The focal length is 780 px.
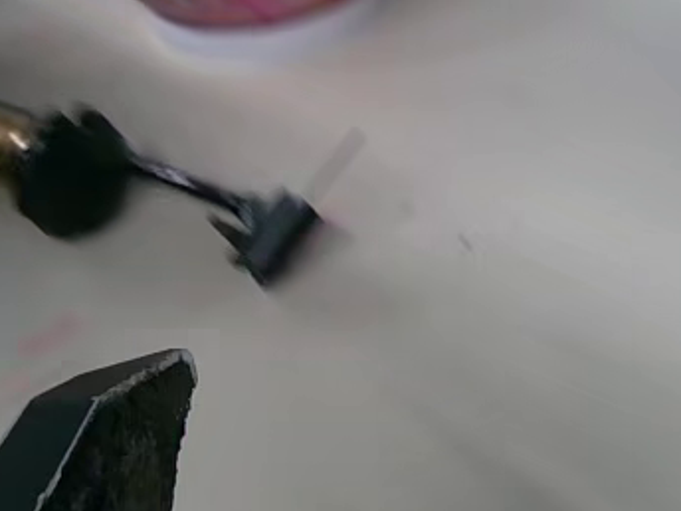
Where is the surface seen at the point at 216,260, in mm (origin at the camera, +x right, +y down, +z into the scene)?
(-39, 2, 252)

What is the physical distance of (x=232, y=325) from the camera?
0.229 m

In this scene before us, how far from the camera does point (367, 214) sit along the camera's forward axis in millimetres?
259

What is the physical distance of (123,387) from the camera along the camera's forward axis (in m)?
0.077

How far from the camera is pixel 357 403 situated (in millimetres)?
200

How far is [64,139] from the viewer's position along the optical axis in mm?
265

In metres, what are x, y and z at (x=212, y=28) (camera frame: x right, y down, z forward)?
(-0.058, -0.102, 0.364)

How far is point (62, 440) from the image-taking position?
2.61 inches

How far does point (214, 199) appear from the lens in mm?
273

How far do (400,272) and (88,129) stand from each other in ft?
0.394

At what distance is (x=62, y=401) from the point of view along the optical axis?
0.237 feet

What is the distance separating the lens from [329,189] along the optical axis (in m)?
0.272

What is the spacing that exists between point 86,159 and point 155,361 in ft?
0.628

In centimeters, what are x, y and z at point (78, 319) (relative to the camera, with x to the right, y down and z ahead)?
(-8.0, 2.0, 23.9)
